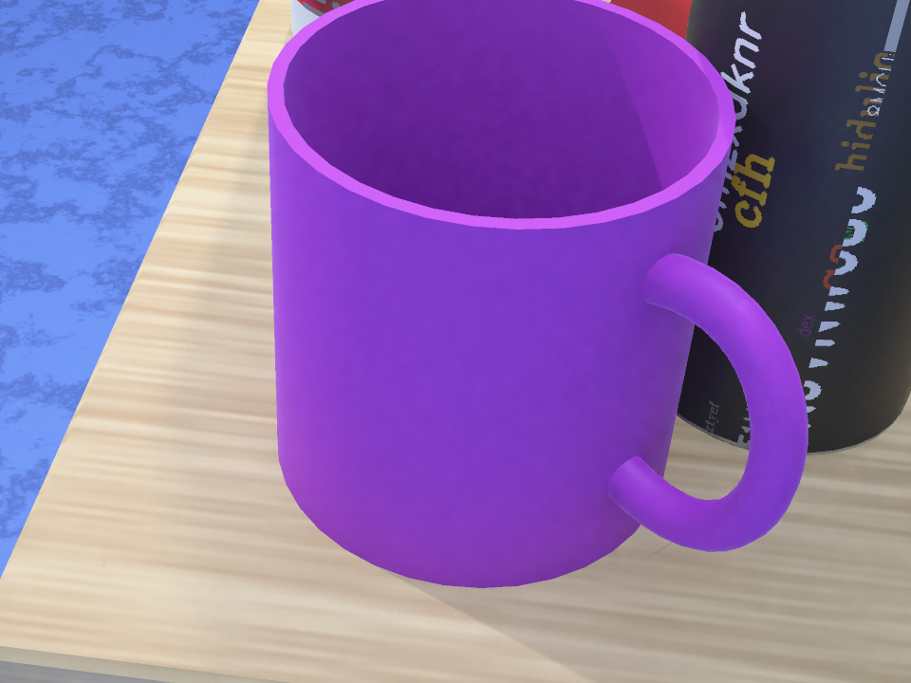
I'm trying to tell which is farther from the camera, the spot at pixel (158, 87) or the mug located at (507, 330).
Answer: The spot at pixel (158, 87).
What's the depth of the spot at pixel (715, 257) in this frame (inches)?
Answer: 12.5 inches.
which one closer to camera, the spot at pixel (318, 117) or the spot at pixel (42, 116)?
Answer: The spot at pixel (318, 117).
Can you tell how far the spot at pixel (571, 203) is from the camera (inches)?
Answer: 13.6 inches.
So how far away from us is the spot at pixel (614, 71) in this picture (inches)?
Answer: 12.6 inches.
Length of the straight line joining the spot at pixel (483, 601) and the mug located at (507, 330) (inches)?
Answer: 2.7 inches.
